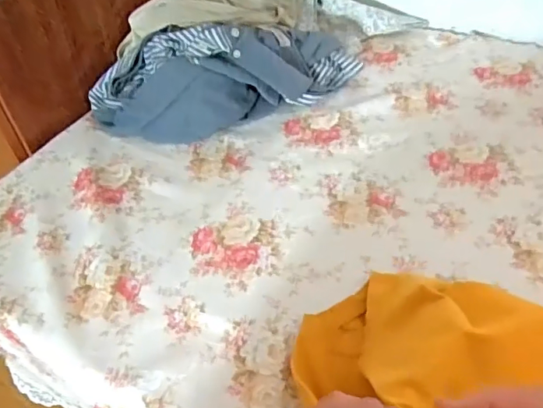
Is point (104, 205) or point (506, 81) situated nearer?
point (104, 205)

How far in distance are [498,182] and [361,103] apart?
201mm

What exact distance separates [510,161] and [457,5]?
340 millimetres

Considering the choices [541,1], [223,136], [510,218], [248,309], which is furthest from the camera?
[541,1]

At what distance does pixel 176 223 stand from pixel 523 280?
0.34 m

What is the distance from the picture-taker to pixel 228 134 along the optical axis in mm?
638

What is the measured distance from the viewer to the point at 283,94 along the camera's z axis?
0.64m

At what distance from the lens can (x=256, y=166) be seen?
0.59 metres

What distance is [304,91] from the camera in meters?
0.65

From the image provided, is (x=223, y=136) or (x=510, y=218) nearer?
(x=510, y=218)

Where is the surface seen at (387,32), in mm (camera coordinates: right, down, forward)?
(179, -265, 776)

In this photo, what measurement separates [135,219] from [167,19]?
0.30 metres

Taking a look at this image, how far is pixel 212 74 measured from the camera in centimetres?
61.8

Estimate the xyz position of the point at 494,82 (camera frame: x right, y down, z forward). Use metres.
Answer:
(0.296, -0.162, 0.669)

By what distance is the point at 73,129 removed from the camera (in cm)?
66.0

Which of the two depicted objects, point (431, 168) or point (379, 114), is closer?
point (431, 168)

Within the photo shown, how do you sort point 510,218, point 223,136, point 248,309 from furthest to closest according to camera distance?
1. point 223,136
2. point 510,218
3. point 248,309

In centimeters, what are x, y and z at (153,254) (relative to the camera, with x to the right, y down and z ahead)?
(-12.0, 5.2, 51.1)

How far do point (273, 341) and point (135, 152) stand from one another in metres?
0.32

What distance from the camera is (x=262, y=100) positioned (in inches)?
25.84

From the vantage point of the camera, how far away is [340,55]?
27.19 inches

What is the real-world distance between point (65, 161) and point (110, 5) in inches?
9.42

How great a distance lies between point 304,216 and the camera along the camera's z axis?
0.53 metres
